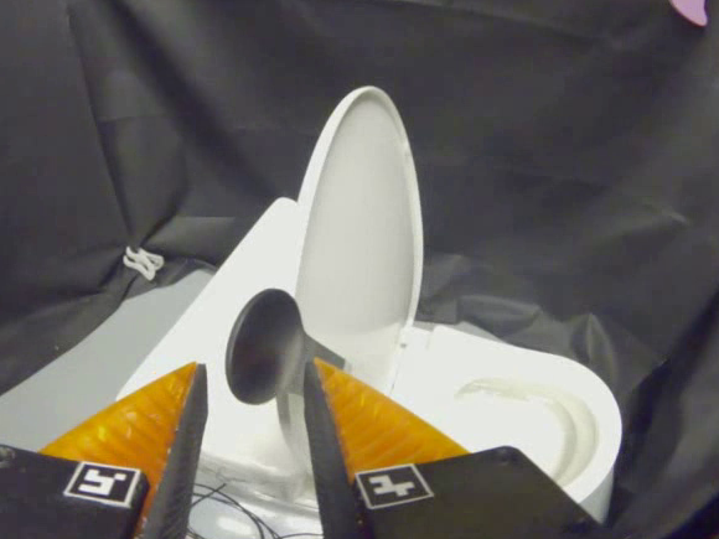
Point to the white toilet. (528, 418)
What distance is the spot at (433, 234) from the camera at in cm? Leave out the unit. 106.9
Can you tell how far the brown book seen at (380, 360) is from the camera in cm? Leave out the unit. No brown book visible
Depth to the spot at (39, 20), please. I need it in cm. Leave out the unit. 54.8
